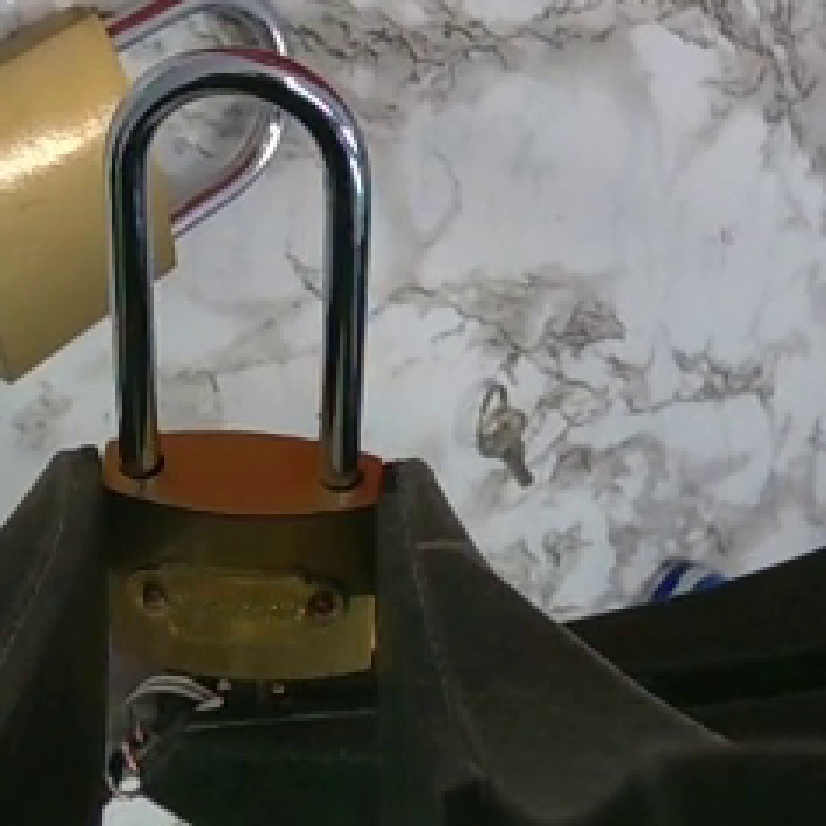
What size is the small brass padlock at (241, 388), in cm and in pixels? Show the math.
True size ≈ 6.1 cm
Edges: (241, 50), (241, 677)
Apparent size = 677 − 50 = 627 px
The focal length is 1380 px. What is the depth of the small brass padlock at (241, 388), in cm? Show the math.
Depth = focal length × true size / apparent size = 1380 × 6.1 / 627 = 13.4 cm
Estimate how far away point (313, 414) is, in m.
0.396
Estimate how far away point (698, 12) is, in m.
0.470
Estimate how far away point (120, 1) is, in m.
0.304
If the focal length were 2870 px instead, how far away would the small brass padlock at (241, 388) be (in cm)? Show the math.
Depth = focal length × true size / apparent size = 2870 × 6.1 / 627 = 27.9 cm
